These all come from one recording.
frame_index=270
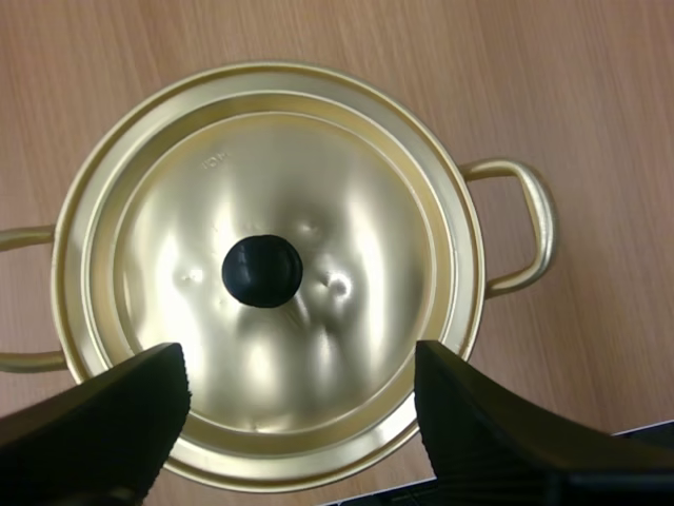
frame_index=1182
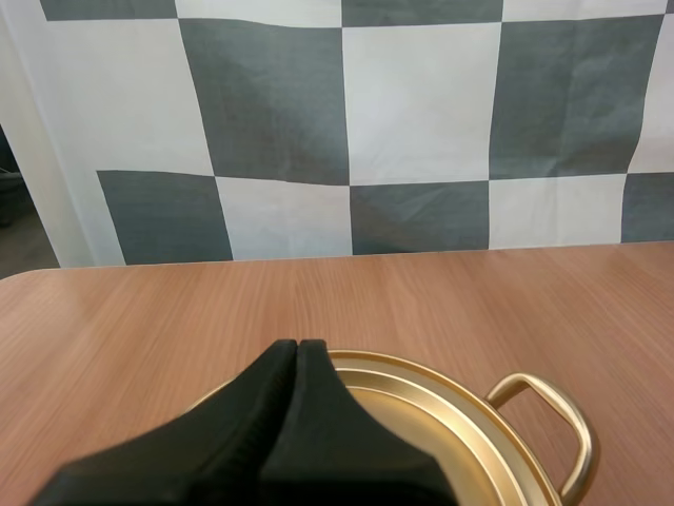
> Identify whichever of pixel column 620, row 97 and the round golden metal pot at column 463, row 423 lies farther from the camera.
Pixel column 620, row 97.
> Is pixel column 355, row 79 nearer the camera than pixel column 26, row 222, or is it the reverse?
Pixel column 355, row 79.
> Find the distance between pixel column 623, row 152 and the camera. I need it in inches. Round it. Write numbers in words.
Seventeen inches.
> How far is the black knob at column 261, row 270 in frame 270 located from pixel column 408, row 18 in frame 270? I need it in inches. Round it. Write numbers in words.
Eight inches.
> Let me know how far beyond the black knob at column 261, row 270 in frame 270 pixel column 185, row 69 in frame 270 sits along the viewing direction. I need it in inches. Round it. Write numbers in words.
Four inches.
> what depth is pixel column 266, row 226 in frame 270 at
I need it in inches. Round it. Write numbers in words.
Seven inches.
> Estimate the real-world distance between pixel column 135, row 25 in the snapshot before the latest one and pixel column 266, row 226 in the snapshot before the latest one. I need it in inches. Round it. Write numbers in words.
Seven inches.
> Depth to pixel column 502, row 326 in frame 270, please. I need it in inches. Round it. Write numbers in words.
Nine inches.
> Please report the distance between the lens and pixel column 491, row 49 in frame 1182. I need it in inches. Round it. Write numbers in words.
Sixteen inches.
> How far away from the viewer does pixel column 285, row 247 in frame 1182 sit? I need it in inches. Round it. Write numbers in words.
Nineteen inches.
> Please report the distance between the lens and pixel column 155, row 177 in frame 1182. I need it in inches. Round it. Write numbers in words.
Nineteen inches.
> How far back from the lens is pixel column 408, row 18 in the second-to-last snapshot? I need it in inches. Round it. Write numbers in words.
Ten inches.
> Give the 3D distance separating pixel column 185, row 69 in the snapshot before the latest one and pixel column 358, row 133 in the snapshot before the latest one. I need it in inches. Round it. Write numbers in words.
Five inches.
